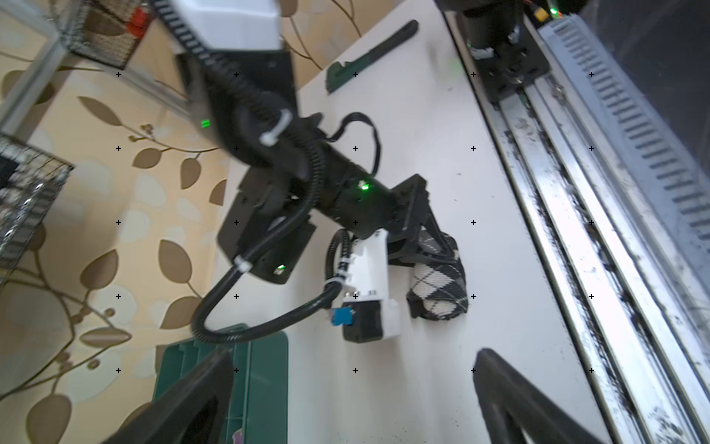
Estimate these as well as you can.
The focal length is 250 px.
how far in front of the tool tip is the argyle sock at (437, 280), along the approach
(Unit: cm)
14.5 centimeters.
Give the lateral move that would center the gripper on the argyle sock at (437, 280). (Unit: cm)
Right: 8.9 centimeters.
